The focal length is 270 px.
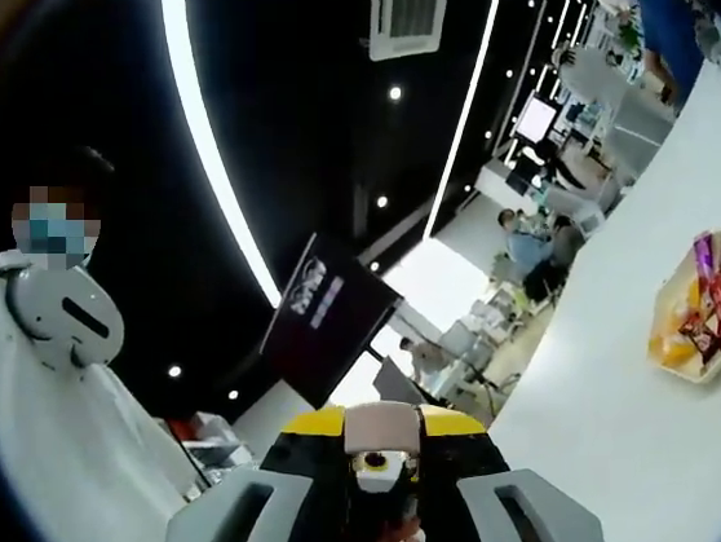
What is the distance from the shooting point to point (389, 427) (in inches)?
3.19

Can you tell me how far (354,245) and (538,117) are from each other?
3.094 meters

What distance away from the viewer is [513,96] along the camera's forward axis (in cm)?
426.5

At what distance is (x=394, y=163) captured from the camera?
139.16 inches

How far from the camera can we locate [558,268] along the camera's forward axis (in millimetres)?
1878

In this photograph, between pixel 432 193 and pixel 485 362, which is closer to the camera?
pixel 485 362

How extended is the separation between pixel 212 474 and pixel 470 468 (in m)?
2.355

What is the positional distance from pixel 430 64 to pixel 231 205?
2.726 meters

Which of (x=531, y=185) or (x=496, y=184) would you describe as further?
(x=496, y=184)

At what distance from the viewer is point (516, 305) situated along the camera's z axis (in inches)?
156.01

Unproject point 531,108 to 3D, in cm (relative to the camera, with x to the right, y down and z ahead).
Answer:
(164.1, -164.9, 195.8)

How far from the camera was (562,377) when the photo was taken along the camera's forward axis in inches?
16.15

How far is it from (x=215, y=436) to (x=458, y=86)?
552.6 cm

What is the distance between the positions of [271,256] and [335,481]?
10.314 feet

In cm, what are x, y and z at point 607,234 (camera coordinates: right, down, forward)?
(79.1, -12.8, 60.8)

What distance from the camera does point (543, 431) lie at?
1.096 ft

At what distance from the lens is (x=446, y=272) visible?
5625mm

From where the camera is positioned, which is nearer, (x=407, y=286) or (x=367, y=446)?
(x=367, y=446)

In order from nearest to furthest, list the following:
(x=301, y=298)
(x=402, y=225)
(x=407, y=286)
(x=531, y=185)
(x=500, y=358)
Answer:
(x=301, y=298)
(x=531, y=185)
(x=500, y=358)
(x=402, y=225)
(x=407, y=286)

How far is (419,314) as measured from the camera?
5190mm

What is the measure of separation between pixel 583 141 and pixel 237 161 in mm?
3151

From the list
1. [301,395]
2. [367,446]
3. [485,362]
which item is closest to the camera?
[367,446]

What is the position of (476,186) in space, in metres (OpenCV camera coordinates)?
(2.770, -2.074, 6.011)
